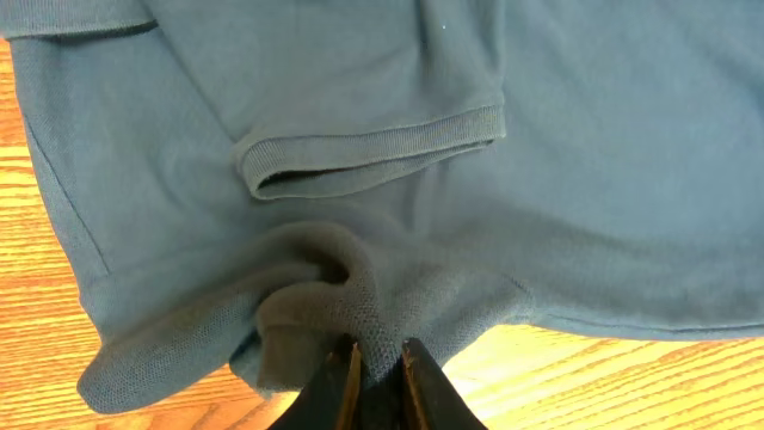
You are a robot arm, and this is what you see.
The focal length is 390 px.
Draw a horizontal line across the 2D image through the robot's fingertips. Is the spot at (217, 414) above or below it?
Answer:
below
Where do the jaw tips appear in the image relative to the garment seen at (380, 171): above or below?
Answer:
below
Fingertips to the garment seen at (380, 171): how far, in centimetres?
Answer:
14.5 cm
